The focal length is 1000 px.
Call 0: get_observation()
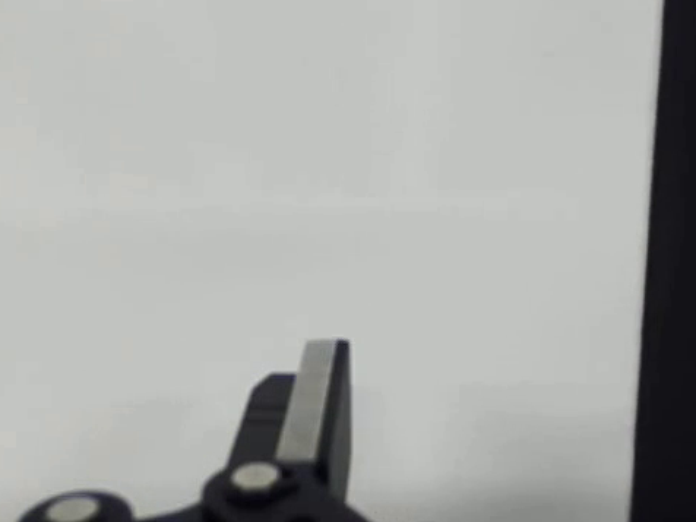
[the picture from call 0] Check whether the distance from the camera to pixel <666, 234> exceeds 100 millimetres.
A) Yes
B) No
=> A)
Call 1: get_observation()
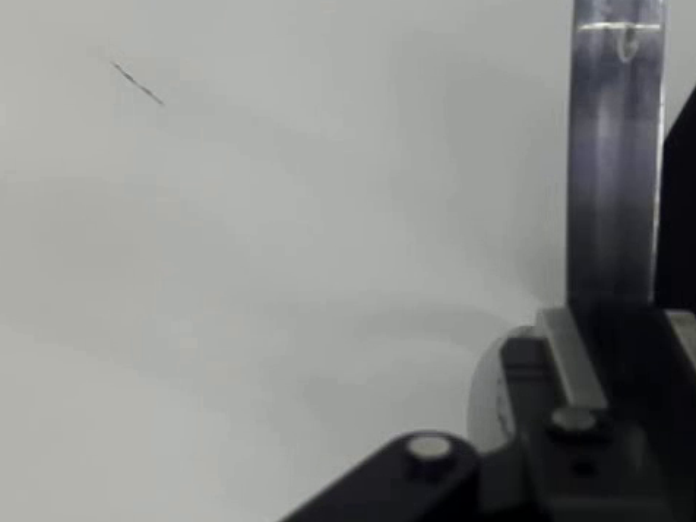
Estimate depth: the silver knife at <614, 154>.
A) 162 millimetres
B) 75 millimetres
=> A)
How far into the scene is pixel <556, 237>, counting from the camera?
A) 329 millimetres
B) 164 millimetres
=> A)
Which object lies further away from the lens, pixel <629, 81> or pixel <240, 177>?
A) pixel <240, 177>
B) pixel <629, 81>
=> A)
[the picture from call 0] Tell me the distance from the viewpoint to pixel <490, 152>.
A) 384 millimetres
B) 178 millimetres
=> B)
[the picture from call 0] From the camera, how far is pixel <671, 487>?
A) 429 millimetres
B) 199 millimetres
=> B)
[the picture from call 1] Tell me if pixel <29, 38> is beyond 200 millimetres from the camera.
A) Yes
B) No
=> A)
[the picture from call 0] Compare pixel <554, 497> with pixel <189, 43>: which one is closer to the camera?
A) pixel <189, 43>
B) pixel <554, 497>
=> A)
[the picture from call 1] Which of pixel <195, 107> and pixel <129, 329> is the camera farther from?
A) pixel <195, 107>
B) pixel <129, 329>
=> B)
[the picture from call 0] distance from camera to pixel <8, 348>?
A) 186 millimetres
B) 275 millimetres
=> A)
